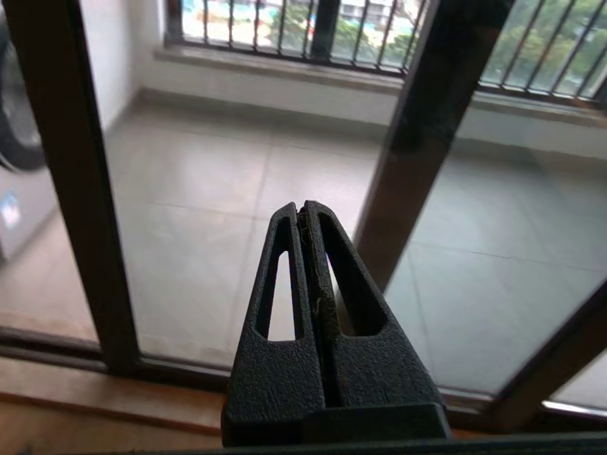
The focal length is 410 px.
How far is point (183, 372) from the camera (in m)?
0.960
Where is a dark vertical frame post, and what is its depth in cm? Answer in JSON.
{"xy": [462, 24], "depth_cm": 41.2}
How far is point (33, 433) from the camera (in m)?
0.879
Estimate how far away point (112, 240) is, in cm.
70.6
